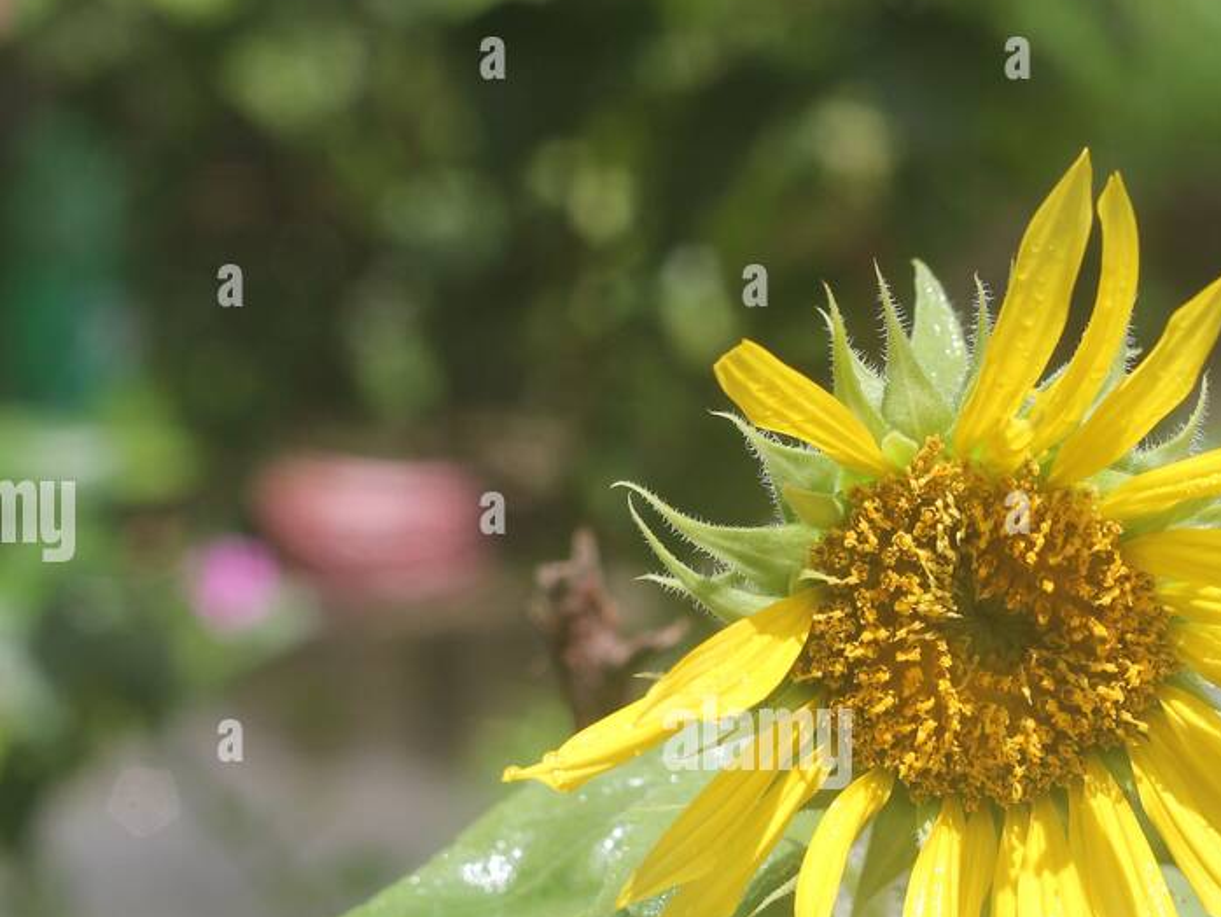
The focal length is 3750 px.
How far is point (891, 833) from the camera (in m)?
0.700
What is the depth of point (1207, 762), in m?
0.709
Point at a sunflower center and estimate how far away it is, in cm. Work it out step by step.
Pixel: (983, 632)
Endpoints: (823, 541), (1139, 720)
Apparent size = sqrt((1139 - 823)**2 + (720 - 541)**2) = 363 px
Physical size ~ 6.8 cm
Distance = focal length * physical size / apparent size = 3750 * 6.8 / 363 = 70.2 cm
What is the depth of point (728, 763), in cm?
68.7
